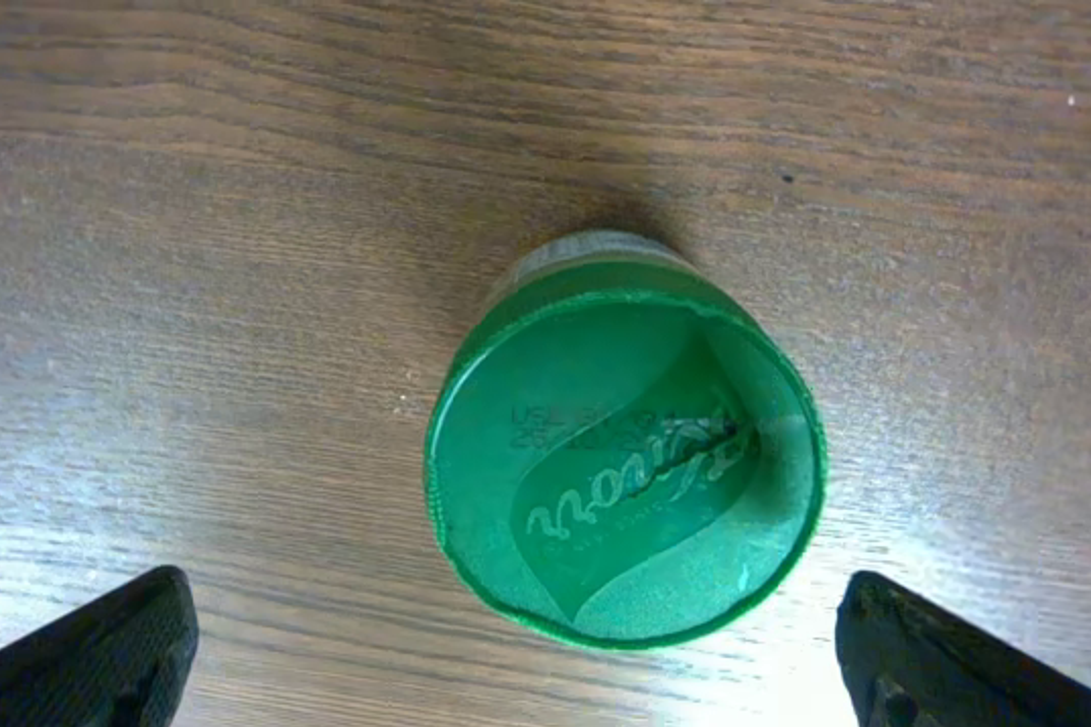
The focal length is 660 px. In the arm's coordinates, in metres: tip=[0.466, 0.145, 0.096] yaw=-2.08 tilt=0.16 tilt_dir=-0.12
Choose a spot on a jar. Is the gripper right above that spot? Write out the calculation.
Jar: at (624, 472)
Going straight down, the gripper lands at: (519, 534)
Gap right in the image ≈ 0.018 m
Gap up in the image ≈ 0.011 m
Image right, in the arm's axes = (cos(yaw), sin(yaw)) = (cos(-2.08), sin(-2.08)) = (-0.487, -0.873)
Image up, in the arm's axes = (-sin(yaw), cos(yaw)) = (0.873, -0.487)
Move = gap right × image right + gap up × image up = 0.018 × (-0.487, -0.873) + 0.011 × (0.873, -0.487) = (0.001, -0.021) m
Target = tip + move = (0.466, 0.145) + (0.001, -0.021) = (0.467, 0.124) m
Length of the move = √(0.001² + (-0.021)²) = 0.021 m
Lined up (within 0.02 m)? 0.021 ≥ 0.02, so no
